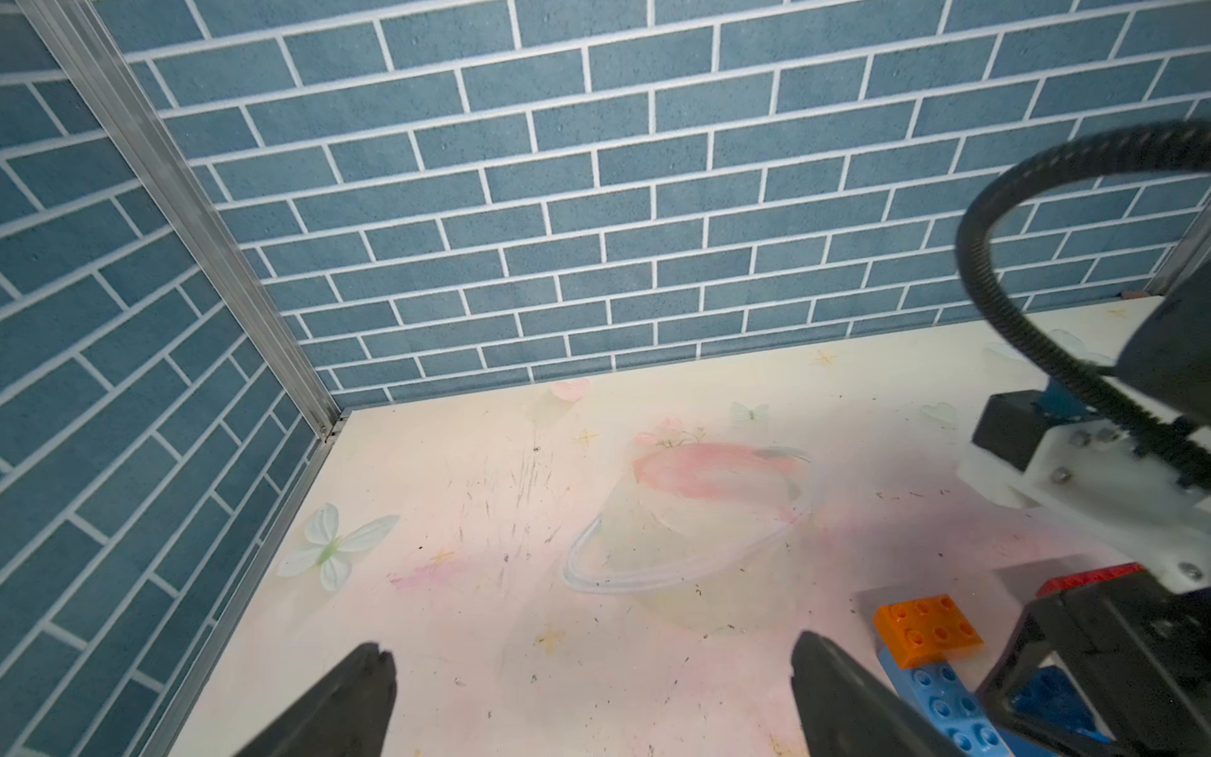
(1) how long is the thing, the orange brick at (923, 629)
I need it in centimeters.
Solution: around 5.2 centimeters
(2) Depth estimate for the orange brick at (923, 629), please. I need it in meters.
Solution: around 0.264 meters
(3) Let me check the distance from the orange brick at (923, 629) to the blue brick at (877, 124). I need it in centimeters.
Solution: around 44.8 centimeters
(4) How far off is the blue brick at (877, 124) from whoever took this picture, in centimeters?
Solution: around 43.9 centimeters
